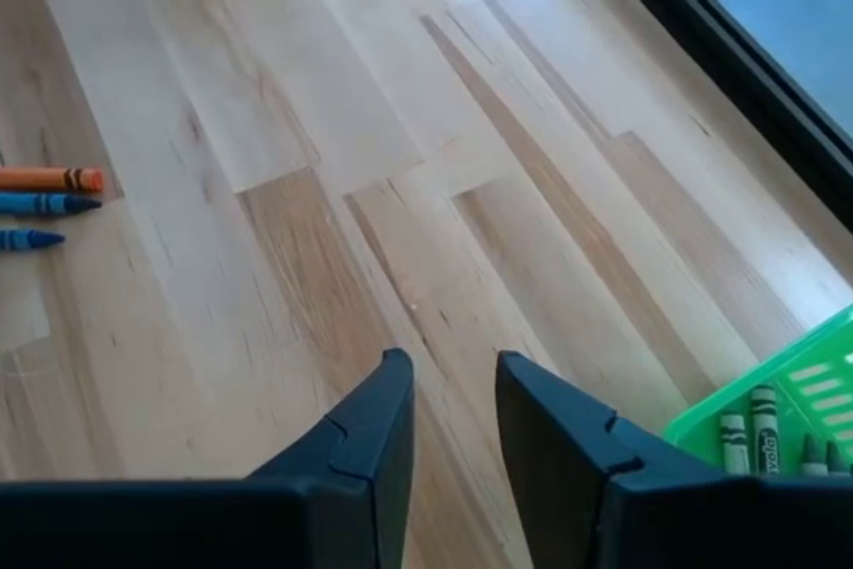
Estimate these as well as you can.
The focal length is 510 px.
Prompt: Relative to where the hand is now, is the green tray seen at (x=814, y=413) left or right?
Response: right

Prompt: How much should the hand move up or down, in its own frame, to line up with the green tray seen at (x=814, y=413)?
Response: 0.073m down

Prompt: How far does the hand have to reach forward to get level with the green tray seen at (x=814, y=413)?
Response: 0.090m

